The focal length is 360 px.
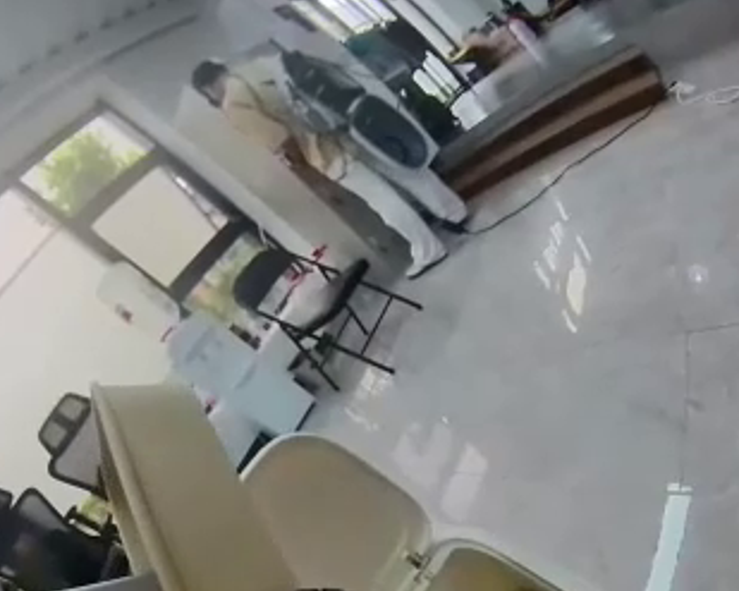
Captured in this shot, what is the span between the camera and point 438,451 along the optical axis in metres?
1.00

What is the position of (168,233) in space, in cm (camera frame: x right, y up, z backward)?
(-137.0, 49.9, -239.7)

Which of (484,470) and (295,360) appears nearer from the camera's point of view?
(484,470)

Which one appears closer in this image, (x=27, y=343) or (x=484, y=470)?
(x=484, y=470)

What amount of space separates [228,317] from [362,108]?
1.55m

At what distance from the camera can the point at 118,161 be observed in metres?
2.33

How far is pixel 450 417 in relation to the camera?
1083 mm

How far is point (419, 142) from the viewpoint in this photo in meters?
2.15

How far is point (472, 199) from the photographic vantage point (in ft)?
8.07

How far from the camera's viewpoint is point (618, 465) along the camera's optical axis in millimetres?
604

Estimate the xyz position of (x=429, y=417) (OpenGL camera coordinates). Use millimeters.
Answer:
(205, -392, -1152)

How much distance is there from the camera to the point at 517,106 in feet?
8.53

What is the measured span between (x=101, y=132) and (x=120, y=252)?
3.280ft

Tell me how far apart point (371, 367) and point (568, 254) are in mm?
974

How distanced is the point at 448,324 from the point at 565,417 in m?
0.77

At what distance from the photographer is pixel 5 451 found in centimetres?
132.7

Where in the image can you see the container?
[175,496]

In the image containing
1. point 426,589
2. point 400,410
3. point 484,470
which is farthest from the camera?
point 400,410
